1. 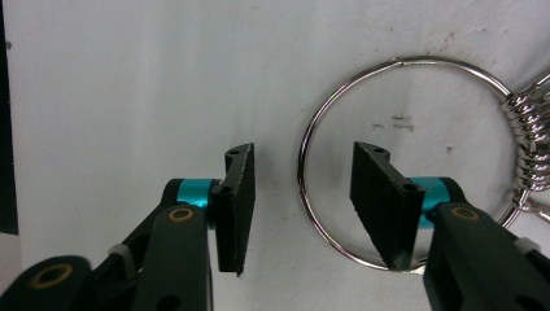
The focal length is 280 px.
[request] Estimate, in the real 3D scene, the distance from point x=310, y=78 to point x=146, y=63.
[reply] 2.6 in
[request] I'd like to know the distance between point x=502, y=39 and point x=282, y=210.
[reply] 4.2 in
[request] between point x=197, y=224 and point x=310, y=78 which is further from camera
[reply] Point x=310, y=78
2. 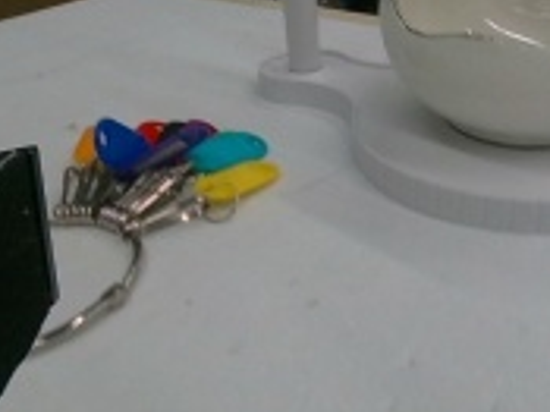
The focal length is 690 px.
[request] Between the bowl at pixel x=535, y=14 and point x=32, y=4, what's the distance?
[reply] 72.6 in
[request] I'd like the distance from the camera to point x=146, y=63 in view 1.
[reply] 4.5 in
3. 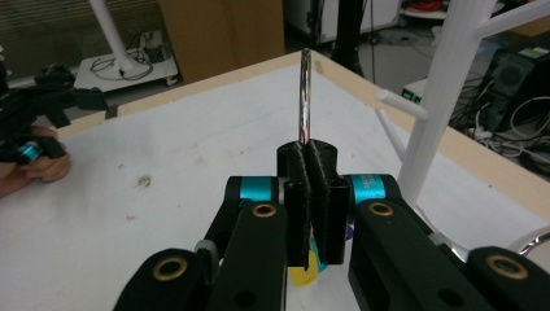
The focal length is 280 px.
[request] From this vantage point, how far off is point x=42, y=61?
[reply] 79.6 in
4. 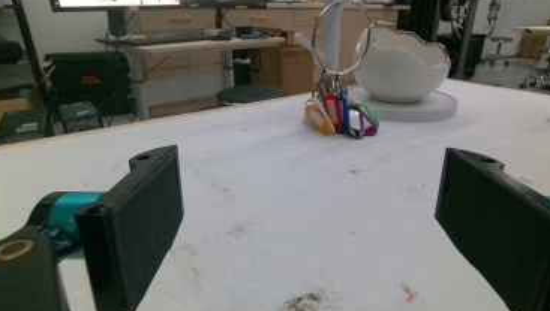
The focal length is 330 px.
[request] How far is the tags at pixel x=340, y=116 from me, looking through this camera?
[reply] 15.4 in
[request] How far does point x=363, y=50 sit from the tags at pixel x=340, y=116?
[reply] 4.8 in
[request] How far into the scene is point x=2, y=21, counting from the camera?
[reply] 85.8 in
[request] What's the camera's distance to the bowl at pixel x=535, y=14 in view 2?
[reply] 13.2 in
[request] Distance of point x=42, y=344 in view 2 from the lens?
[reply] 9.2 in
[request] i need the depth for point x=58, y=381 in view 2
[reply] 8.7 in
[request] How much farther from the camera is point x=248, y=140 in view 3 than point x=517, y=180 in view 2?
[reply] 4.8 in
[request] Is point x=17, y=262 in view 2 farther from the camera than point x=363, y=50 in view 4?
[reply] No
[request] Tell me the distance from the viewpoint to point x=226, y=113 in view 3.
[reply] 17.7 in
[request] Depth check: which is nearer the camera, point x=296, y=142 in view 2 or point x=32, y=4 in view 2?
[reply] Point x=296, y=142 in view 2
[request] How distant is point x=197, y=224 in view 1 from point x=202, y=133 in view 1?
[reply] 2.4 in
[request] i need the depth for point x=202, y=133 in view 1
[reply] 4.6 in
